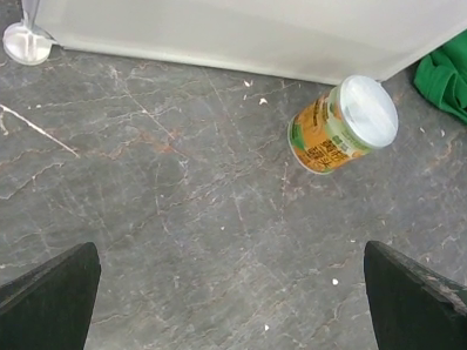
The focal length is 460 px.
From the end effector fingertips to the labelled can at <352, 119> it is 0.310 m.
